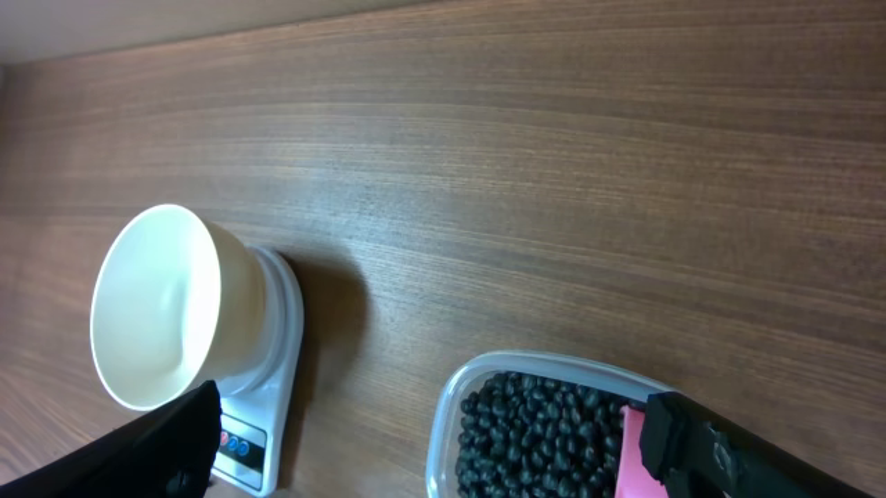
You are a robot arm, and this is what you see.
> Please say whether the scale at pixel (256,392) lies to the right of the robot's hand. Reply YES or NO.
NO.
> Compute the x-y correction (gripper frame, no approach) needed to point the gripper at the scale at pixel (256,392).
16.5cm to the left / 21.3cm down.
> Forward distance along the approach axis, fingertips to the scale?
23.8cm.
